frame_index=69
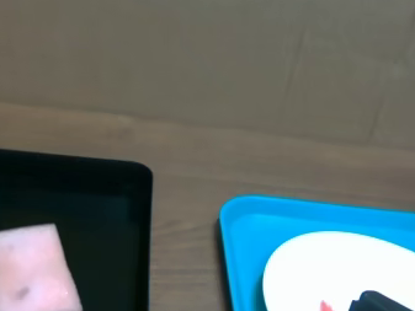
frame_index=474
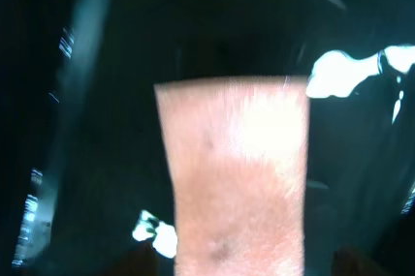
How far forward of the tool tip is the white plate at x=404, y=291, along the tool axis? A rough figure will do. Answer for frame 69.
That'd be 19cm.
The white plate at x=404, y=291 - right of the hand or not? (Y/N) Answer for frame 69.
Y
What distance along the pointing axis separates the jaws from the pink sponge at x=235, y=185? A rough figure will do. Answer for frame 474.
Around 3cm forward.
